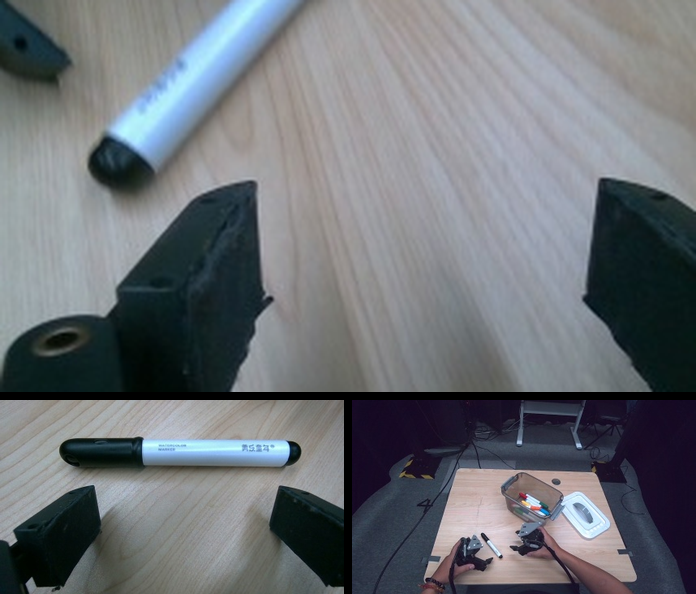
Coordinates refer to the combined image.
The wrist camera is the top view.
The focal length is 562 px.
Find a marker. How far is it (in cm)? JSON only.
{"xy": [231, 29], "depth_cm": 14.8}
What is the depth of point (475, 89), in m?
0.161
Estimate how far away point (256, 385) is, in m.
0.118
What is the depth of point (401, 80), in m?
0.161
